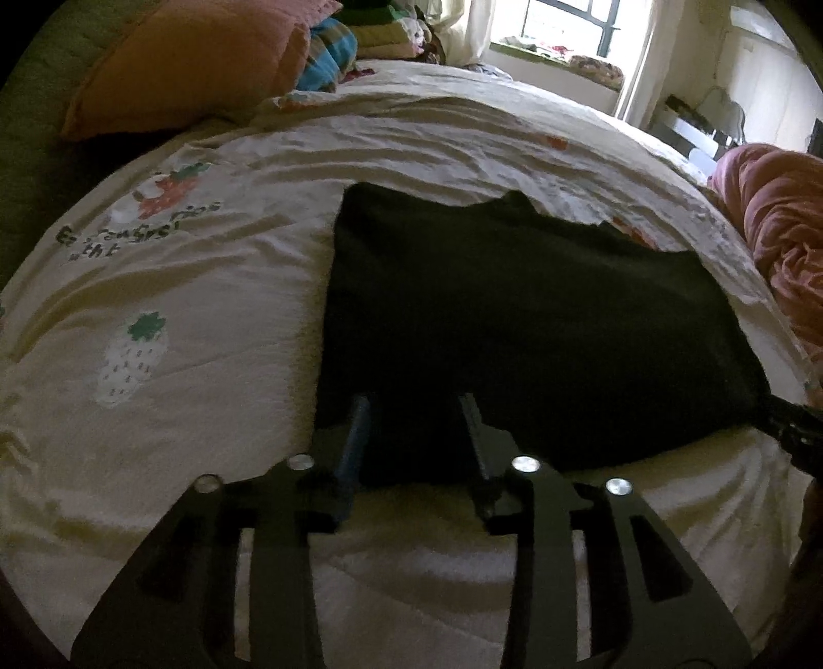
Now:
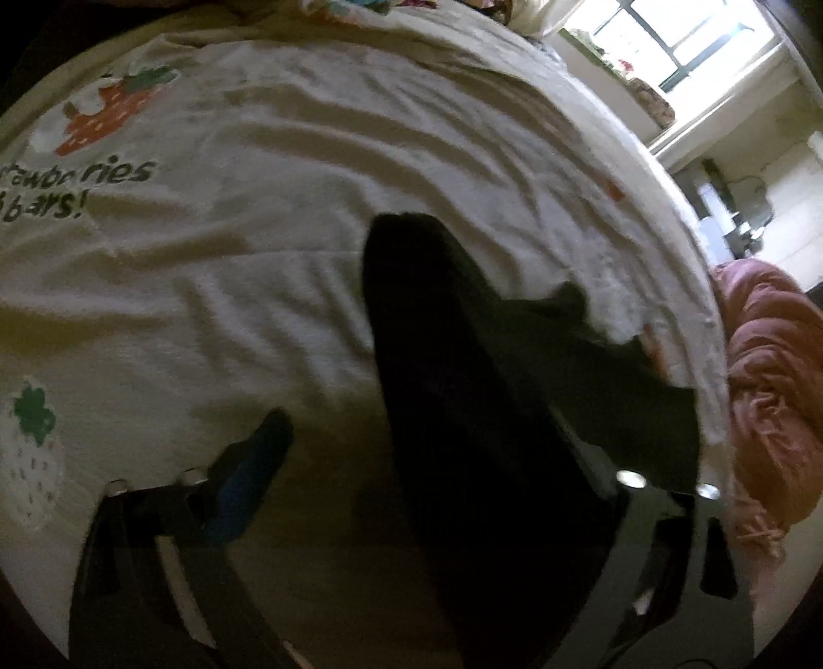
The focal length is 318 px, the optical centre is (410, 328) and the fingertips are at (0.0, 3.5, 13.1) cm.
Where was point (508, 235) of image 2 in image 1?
[460, 184]
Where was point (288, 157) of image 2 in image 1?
[299, 181]
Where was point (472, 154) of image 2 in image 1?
[419, 151]
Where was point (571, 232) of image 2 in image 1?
[517, 175]
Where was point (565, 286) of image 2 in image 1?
[508, 197]
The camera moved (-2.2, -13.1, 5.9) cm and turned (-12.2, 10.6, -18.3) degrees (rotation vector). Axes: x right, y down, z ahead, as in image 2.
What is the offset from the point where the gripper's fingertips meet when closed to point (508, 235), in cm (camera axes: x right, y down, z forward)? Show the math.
Same point in image 1: (460, 184)
Lens distortion: too large to triangulate
Depth ≈ 22.0 cm
Right of the camera ≈ 7.2 cm
Down from the camera ≈ -6.8 cm
Offset = (right, down, depth) − fingertips = (7.2, -6.8, 22.0) − (0.0, 3.5, 13.1) = (7.2, -10.3, 8.9) cm
Would the fingertips close on that exact spot? no
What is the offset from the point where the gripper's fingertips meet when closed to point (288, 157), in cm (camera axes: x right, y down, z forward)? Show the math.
Same point in image 1: (299, 181)
Lens distortion: too large to triangulate
Depth ≈ 16.0 cm
Right of the camera ≈ -7.3 cm
Down from the camera ≈ -10.2 cm
Offset = (right, down, depth) − fingertips = (-7.3, -10.2, 16.0) − (0.0, 3.5, 13.1) = (-7.3, -13.7, 2.9) cm
Would the fingertips close on that exact spot? no
